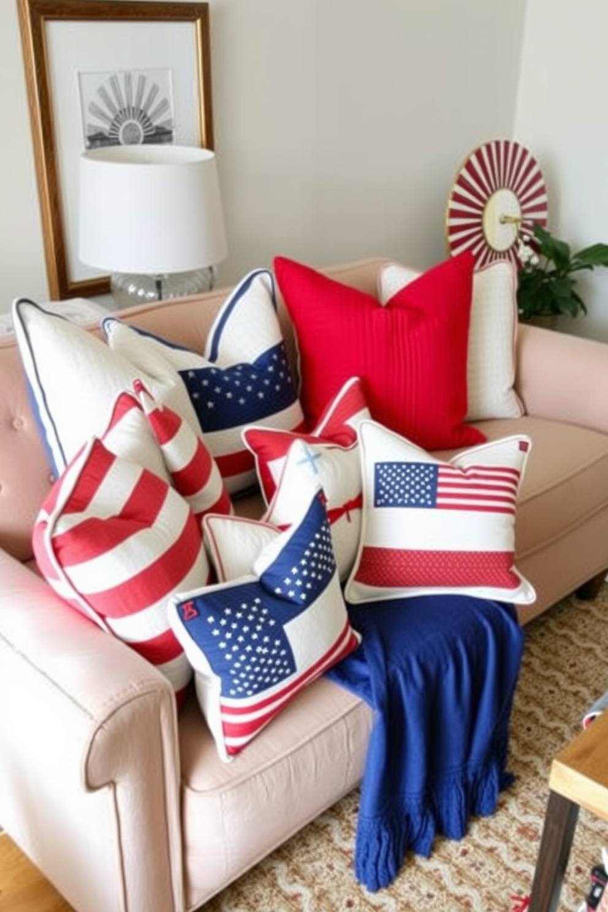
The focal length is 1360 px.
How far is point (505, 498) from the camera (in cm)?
283.1
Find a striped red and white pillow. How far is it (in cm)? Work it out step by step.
Pixel: (122, 553)
Opposite edges: (76, 456), (182, 699)
Span in pixels = √((182 - 76)² + (699 - 456)²) = 265 px
Real span ≈ 47.3 cm
Distance = focal length × real span / span in pixels = 1360 × 47.3 / 265 = 242.7 cm
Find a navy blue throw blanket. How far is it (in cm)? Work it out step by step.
Pixel: (430, 721)
Opposite edges: (387, 885), (452, 596)
Span in pixels = √((452 - 387)² + (885 - 596)²) = 296 px
Real span ≈ 60.1 cm
Distance = focal length × real span / span in pixels = 1360 × 60.1 / 296 = 276.1 cm
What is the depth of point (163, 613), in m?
2.437
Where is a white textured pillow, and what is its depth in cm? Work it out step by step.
Pixel: (226, 373)
Opposite edges: (209, 329), (255, 480)
Span in pixels = √((255 - 209)² + (480 - 329)²) = 158 px
Real span ≈ 35.5 cm
Distance = focal length × real span / span in pixels = 1360 × 35.5 / 158 = 305.6 cm
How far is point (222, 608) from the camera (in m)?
2.421
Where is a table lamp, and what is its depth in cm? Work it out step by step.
Pixel: (151, 220)
Opposite edges: (127, 147), (177, 296)
Span in pixels = √((177 - 127)² + (296 - 147)²) = 157 px
Real span ≈ 37.8 cm
Distance = focal length × real span / span in pixels = 1360 × 37.8 / 157 = 327.4 cm
